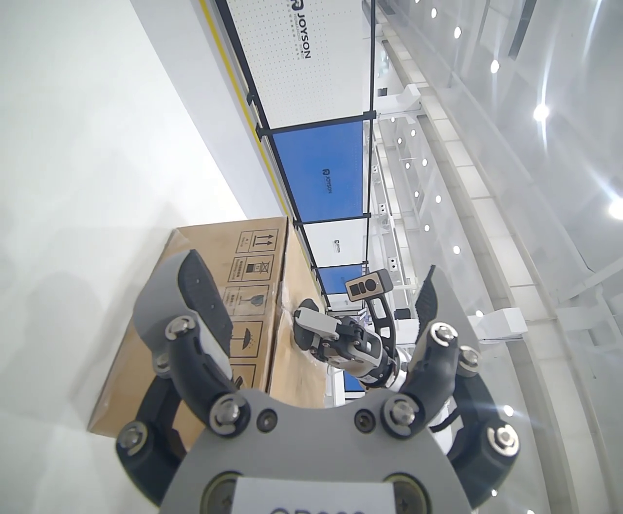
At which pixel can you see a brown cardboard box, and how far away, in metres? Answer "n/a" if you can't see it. [204, 240], 0.274 metres
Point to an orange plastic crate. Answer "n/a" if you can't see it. n/a
